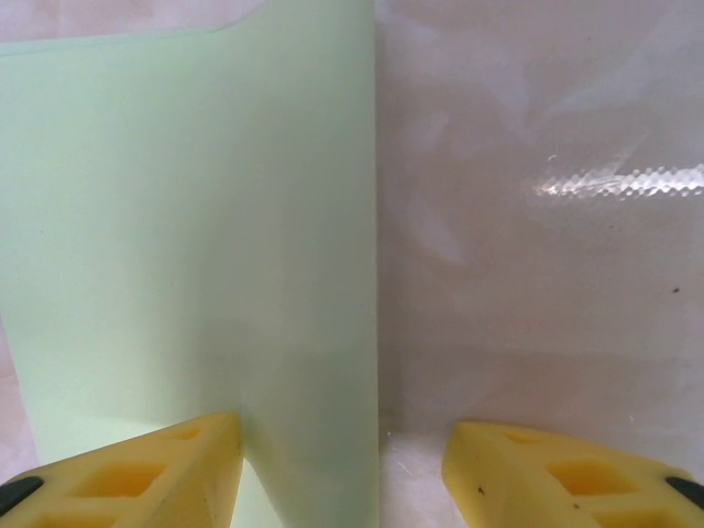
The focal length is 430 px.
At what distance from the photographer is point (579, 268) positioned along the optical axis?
6.8 centimetres

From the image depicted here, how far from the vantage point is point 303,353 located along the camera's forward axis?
0.082 m

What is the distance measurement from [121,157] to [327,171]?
0.116 ft

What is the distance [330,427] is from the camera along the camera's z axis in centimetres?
8.6

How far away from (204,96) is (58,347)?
61 millimetres

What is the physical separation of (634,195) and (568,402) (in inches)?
1.42

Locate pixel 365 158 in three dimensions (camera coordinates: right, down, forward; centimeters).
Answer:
(0.2, -1.8, 7.0)

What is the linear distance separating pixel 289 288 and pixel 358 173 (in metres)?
0.023

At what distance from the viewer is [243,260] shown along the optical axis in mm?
76

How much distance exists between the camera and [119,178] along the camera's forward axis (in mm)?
74

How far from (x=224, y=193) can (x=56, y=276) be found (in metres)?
0.039

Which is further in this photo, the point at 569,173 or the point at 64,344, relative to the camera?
the point at 64,344

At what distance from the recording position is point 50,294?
8.4 cm

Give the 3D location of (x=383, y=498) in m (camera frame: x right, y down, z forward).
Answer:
(0.006, 0.047, 0.087)

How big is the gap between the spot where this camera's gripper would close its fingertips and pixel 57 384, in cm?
6.8

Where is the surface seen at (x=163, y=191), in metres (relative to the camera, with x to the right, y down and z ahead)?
(-0.032, -0.013, 0.074)

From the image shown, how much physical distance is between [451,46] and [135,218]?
2.32 inches

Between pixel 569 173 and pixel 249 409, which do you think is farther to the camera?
pixel 249 409

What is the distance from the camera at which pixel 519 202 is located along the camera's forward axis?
2.62 inches

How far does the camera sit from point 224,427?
0.273ft

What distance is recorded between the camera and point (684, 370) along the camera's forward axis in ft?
0.230

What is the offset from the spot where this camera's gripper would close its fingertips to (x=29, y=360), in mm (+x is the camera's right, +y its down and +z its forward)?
(-73, -15, 2)

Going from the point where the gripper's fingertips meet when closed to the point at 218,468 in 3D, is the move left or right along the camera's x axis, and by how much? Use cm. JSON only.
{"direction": "left", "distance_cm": 2.5}

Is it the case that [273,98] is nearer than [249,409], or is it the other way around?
[273,98]
